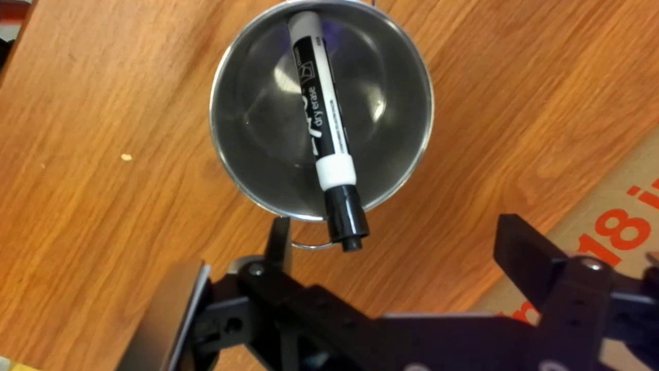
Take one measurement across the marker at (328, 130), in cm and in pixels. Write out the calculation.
Actual span: about 1.5 cm
Opposite edges: (311, 134), (344, 128)
Span in pixels = sqrt((344 - 311)^2 + (134 - 128)^2) = 34 px
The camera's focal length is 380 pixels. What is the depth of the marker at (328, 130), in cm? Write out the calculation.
Depth = focal length * actual span / span in pixels = 380 * 1.5 / 34 = 16.8 cm
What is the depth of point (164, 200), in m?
0.239
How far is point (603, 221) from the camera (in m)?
0.242
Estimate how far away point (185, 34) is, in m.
0.204
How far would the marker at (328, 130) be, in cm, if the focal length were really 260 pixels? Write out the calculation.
Depth = focal length * actual span / span in pixels = 260 * 1.5 / 34 = 11.5 cm
